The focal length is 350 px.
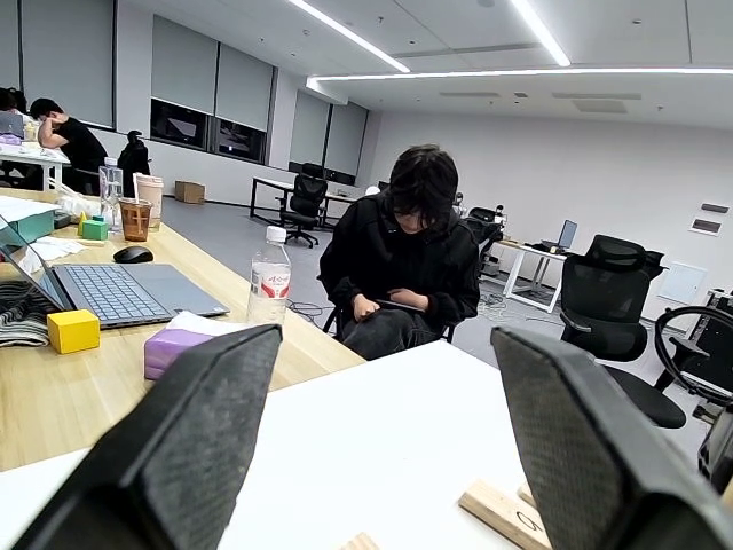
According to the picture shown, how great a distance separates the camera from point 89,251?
90.6 centimetres

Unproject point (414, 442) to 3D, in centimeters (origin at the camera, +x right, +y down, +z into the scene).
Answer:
(5.0, 19.2, 47.1)

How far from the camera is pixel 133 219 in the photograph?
3.401ft

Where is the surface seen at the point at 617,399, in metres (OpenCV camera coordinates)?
(0.041, 0.017, 0.060)

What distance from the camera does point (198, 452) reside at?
0.061 metres

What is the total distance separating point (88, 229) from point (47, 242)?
114mm

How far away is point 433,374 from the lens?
0.661 metres

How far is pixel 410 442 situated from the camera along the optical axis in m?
0.470

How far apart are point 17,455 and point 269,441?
0.800 feet

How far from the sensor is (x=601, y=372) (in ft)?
0.217

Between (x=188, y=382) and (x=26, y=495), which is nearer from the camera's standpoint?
(x=188, y=382)

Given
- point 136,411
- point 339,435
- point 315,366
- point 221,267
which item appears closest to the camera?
point 136,411

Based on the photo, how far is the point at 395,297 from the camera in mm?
1118

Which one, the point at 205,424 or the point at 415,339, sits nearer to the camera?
the point at 205,424

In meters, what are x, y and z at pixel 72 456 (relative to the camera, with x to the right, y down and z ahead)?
(-0.298, 0.152, 0.337)

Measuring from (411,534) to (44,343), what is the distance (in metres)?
0.573

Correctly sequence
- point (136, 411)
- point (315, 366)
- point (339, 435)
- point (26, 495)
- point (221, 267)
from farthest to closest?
point (221, 267), point (315, 366), point (339, 435), point (26, 495), point (136, 411)

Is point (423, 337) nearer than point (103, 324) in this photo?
No

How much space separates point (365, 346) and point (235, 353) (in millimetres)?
857

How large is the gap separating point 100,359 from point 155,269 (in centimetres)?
41.0

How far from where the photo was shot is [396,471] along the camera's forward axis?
1.362 ft

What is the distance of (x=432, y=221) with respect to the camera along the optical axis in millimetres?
1040

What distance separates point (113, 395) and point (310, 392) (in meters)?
0.252
